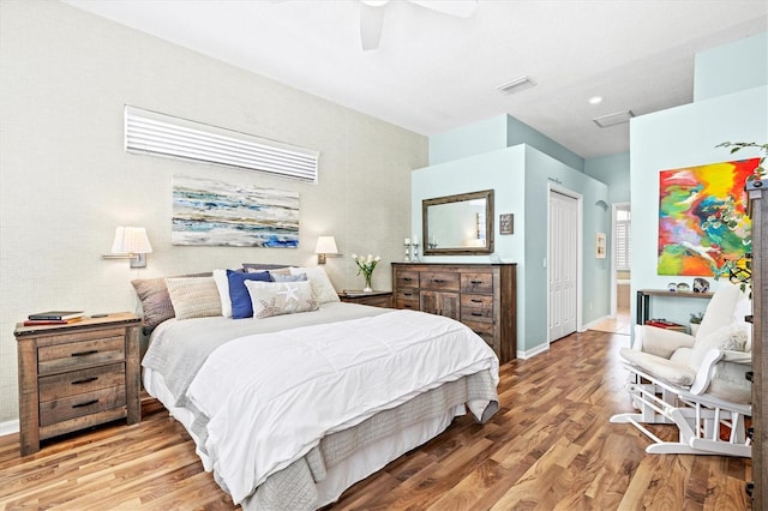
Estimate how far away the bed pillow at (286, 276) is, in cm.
313.7
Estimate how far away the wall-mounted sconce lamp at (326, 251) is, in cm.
403.5
